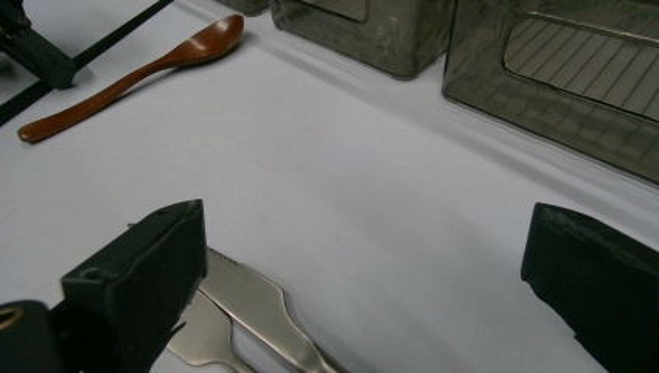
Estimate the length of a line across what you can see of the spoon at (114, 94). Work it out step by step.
Physical size: about 17.4 cm
Opposite edges: (27, 142), (243, 25)
Size in the image = sqrt((243 - 27)^2 + (142 - 25)^2) = 246 px
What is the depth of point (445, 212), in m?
0.162
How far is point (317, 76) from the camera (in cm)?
24.2
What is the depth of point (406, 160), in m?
0.185
